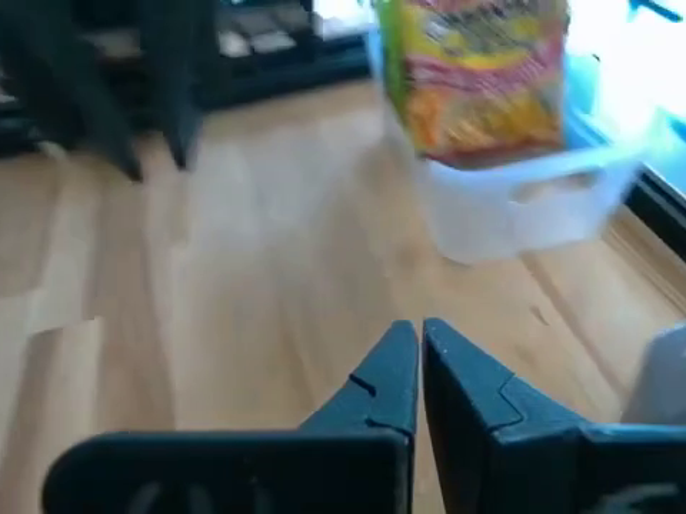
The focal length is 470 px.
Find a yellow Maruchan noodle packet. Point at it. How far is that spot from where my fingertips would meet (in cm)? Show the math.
Where the fingertips would meet: pixel (422, 338), depth ~ 10.9 cm
Yellow Maruchan noodle packet: pixel (480, 43), depth ~ 32.8 cm
Forward = object depth - fingertip depth = 32.8 - 10.9 = 21.9 cm
Right of the fingertips ~ 6.3 cm
Down from the fingertips ~ -17.2 cm
Distance = sqrt(forward**2 + right**2 + down**2) = sqrt(21.9**2 + 6.3**2 + (-17.2)**2) = 28.6 cm
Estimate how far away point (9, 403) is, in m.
0.256
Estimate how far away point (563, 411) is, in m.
0.064
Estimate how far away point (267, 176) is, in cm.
38.3
